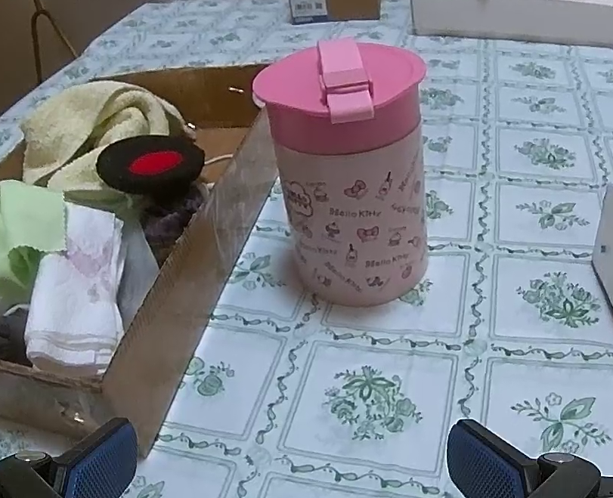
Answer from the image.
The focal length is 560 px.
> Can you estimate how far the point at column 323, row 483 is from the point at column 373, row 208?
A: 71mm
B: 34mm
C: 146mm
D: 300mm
C
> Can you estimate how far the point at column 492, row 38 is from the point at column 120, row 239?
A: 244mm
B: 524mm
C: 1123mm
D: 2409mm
B
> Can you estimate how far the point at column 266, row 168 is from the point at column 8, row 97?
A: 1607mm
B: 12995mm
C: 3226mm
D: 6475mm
A
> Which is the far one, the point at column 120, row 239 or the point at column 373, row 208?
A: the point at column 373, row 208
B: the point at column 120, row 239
B
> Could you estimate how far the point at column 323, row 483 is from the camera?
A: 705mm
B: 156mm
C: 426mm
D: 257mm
D
